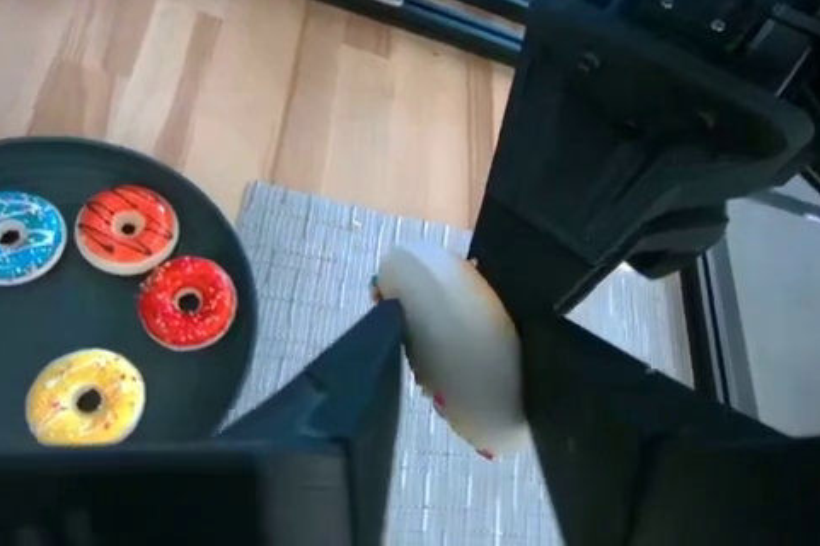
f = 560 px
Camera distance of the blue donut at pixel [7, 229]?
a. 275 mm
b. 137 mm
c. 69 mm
a
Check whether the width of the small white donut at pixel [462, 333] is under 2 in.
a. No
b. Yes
b
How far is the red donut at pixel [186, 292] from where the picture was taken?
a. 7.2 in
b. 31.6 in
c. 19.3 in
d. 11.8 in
d
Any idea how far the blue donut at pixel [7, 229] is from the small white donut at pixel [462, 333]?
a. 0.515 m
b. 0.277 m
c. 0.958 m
b
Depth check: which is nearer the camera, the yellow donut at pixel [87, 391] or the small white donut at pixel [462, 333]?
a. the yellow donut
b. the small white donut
b
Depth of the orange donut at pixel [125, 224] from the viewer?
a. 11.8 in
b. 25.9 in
a
